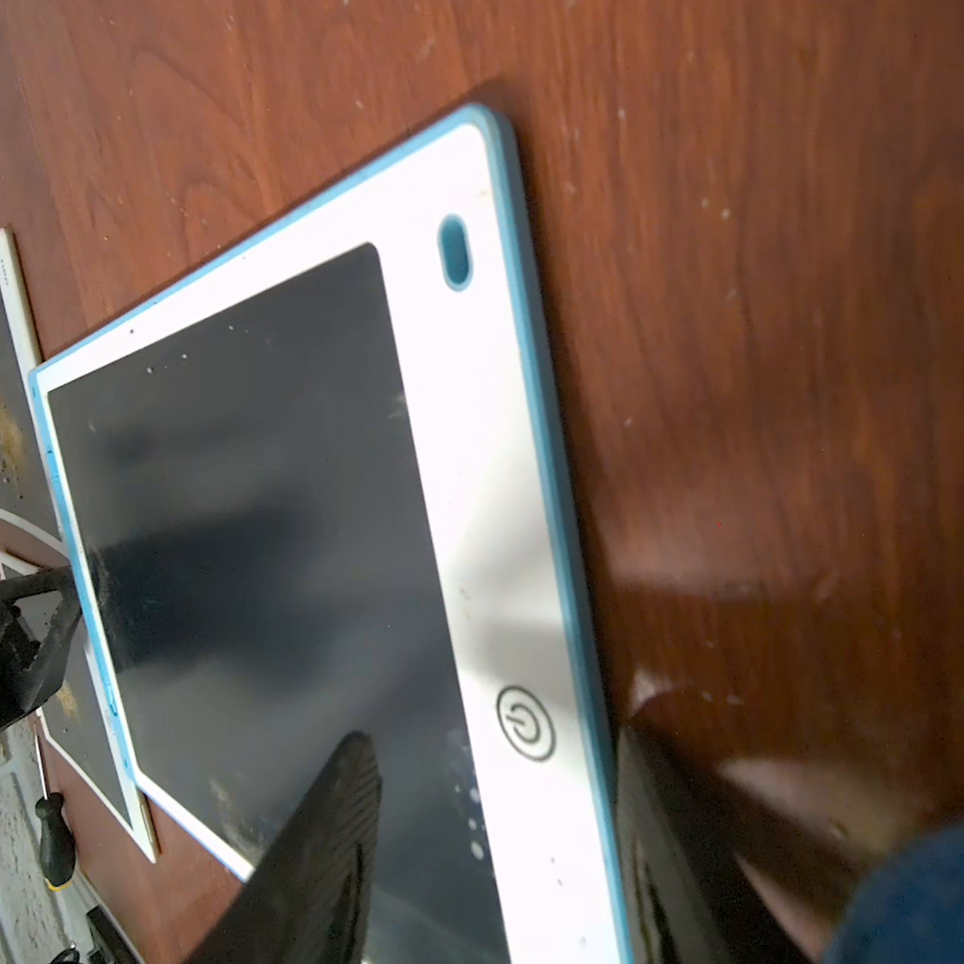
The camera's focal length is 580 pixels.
Along the gripper's pointing direction, the drawing tablet at pixel (302, 436) lies ahead of the fingertips by 55 mm.
The side of the gripper that the drawing tablet at pixel (302, 436) is on is the left.
To bring the jaws onto the drawing tablet at pixel (302, 436) vertically in the wrist view, the gripper should travel 31 mm up.
